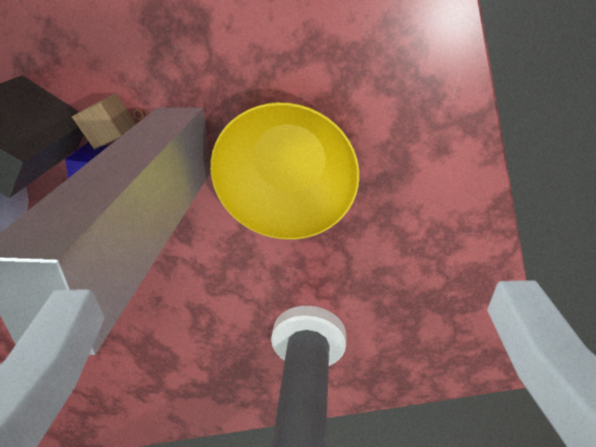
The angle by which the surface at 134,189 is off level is 90°.
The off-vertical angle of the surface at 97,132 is 90°.
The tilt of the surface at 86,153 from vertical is 0°.
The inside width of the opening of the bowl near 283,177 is 12.7 cm.
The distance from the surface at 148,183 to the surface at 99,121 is 13.4 cm.
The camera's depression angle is 58°.
